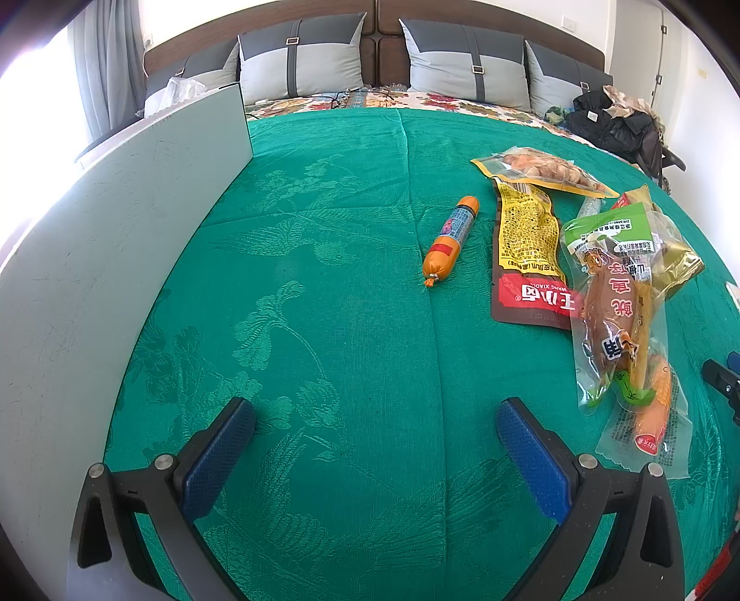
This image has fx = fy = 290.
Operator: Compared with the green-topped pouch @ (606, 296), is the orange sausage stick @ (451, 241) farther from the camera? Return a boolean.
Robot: True
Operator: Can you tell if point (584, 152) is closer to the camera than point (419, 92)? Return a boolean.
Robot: True
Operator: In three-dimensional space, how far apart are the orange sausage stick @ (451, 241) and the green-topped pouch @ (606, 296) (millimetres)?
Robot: Roughly 92 mm.
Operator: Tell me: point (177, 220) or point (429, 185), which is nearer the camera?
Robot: Point (177, 220).
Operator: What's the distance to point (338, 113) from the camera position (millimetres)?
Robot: Roughly 388 mm.
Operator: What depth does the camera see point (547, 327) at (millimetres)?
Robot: Roughly 135 mm.
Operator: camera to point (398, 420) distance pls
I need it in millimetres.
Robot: Roughly 109 mm.
